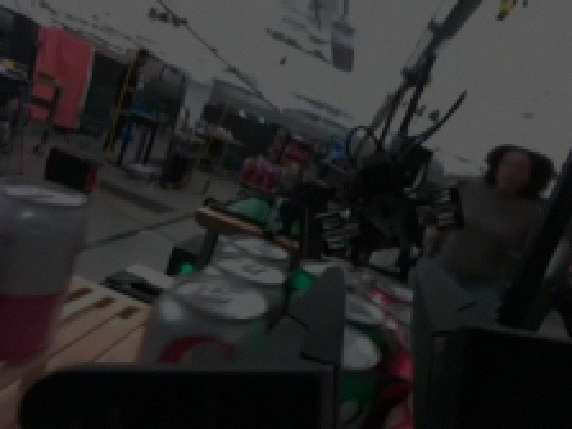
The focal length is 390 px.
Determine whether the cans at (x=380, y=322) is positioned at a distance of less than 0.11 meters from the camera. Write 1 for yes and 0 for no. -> 0
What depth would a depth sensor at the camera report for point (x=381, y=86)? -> 5.10 meters.
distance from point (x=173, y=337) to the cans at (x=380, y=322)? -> 0.14 meters.
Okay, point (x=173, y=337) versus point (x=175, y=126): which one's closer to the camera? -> Point (x=173, y=337).
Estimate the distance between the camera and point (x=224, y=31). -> 5.28 meters.
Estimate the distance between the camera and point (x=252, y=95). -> 5.44 meters.
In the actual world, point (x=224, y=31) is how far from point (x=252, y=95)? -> 0.91 meters.
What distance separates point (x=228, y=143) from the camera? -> 5.70 meters.
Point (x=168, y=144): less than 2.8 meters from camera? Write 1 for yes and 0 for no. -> 0
